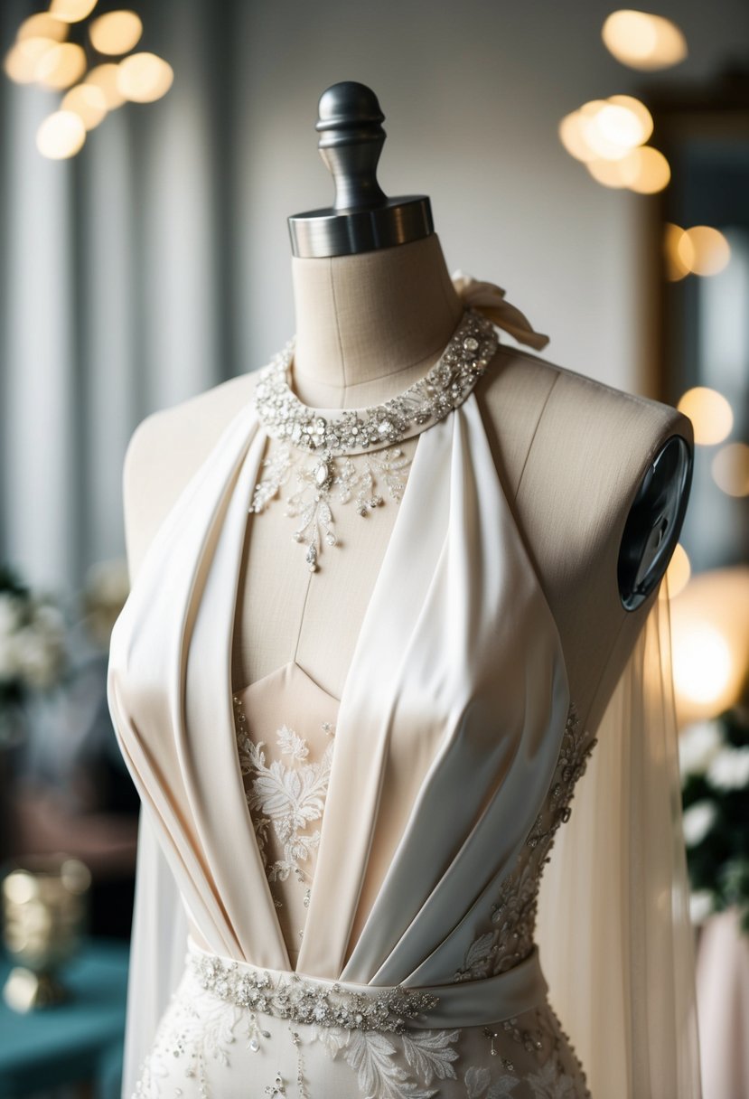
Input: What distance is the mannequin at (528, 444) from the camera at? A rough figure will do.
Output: Roughly 130 centimetres from the viewpoint.
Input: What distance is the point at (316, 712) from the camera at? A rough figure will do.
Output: Roughly 126 centimetres from the viewpoint.
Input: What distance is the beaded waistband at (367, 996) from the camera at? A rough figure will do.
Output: Roughly 124 centimetres from the viewpoint.
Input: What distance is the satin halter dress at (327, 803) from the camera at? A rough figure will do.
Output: Roughly 124 centimetres from the viewpoint.
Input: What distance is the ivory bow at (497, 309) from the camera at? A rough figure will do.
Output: Roughly 141 centimetres from the viewpoint.
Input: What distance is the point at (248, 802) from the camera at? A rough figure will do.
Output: Roughly 129 centimetres from the viewpoint.
